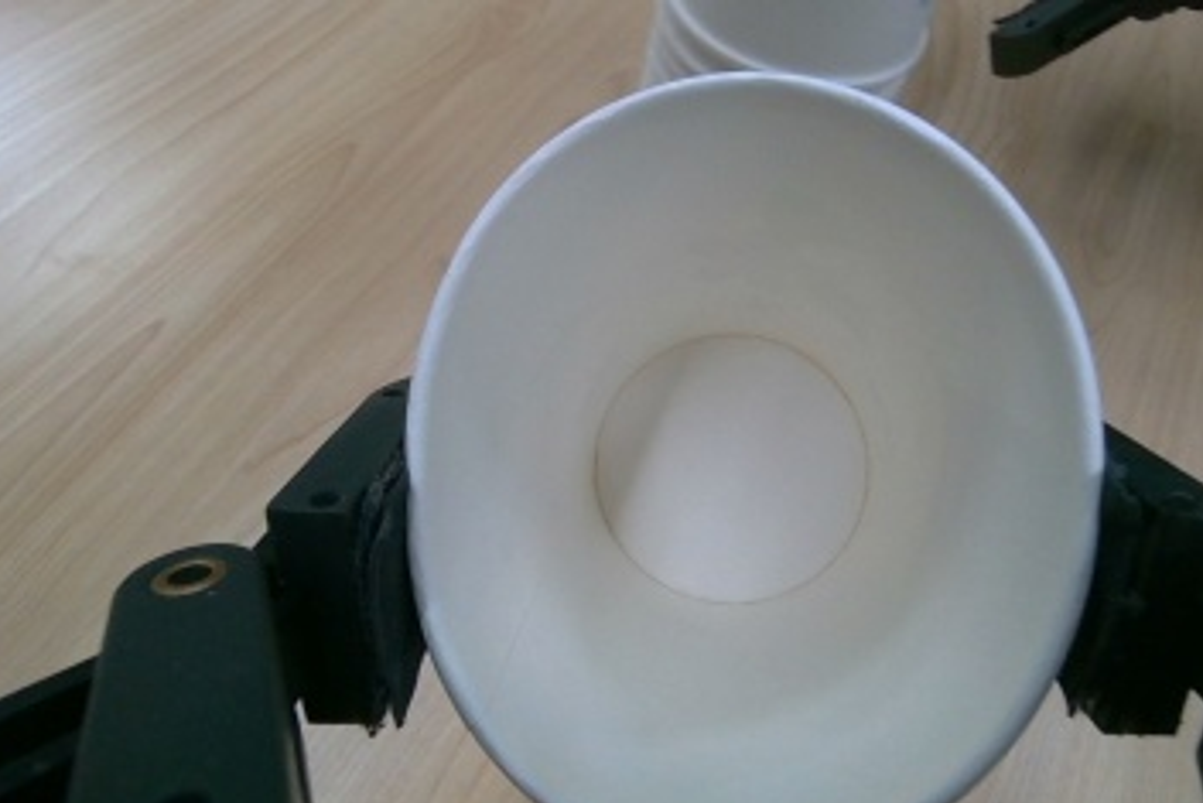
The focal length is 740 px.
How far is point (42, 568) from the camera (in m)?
0.200
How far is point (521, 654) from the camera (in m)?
0.085
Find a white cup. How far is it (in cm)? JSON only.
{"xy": [845, 42], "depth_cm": 17.7}
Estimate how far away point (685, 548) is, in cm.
12.7
